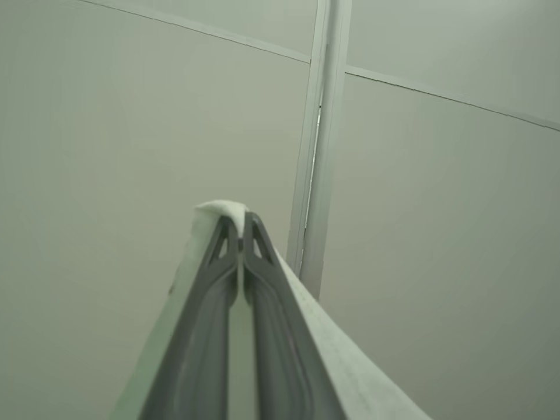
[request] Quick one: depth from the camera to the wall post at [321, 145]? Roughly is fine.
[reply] It's 57 centimeters away.
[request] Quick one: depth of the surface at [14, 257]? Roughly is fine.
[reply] It's 39 centimeters away.
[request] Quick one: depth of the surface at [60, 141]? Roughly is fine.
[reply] It's 42 centimeters away.
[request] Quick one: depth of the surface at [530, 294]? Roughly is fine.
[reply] It's 67 centimeters away.
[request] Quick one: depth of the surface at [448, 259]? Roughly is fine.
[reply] It's 64 centimeters away.
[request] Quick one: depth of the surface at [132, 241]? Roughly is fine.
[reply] It's 45 centimeters away.
